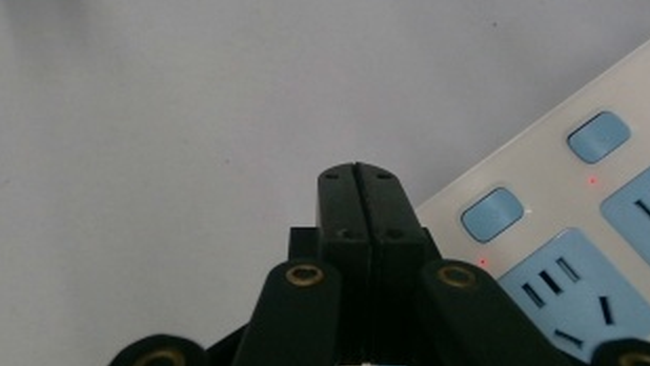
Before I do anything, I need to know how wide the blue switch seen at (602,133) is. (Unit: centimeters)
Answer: My estimate is 1.1 cm.
